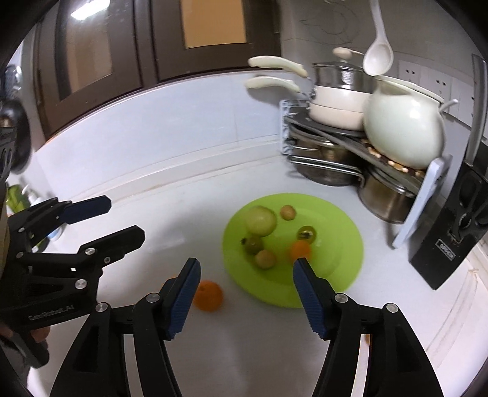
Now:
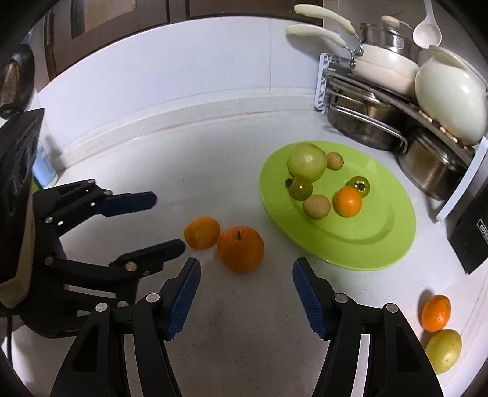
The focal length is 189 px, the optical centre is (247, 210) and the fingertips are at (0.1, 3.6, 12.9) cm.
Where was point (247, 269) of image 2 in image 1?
[211, 309]
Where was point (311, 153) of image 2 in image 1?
[261, 214]
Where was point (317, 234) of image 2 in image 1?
[264, 282]
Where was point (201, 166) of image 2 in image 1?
[179, 227]
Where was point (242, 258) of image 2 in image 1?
[206, 303]
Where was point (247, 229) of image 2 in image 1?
[209, 283]
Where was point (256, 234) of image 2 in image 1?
[217, 286]
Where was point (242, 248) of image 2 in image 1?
[205, 296]
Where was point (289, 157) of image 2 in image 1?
[245, 218]
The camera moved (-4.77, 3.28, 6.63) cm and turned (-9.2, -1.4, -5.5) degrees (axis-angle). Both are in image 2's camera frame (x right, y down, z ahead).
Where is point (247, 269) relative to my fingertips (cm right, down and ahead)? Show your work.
In image 1: (211, 309)
Lens distortion: too large to triangulate
Depth by eye ≈ 15.5 cm
Right of the camera ≈ 0.0 cm
Down from the camera ≈ 5.1 cm
From the fingertips = (right, down, depth) − fingertips = (0.0, 5.1, 15.5) − (0.1, 3.6, 12.9) = (-0.1, 1.5, 2.6) cm
Between the fingers? no
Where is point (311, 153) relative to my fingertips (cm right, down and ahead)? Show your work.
In image 1: (261, 214)
Lens distortion: too large to triangulate
Depth by eye ≈ 20.8 cm
Right of the camera ≈ 7.6 cm
Down from the camera ≈ -6.8 cm
From the fingertips = (right, down, depth) − fingertips = (7.6, -6.8, 20.8) − (0.1, 3.6, 12.9) = (7.5, -10.4, 7.9) cm
Between the fingers? no
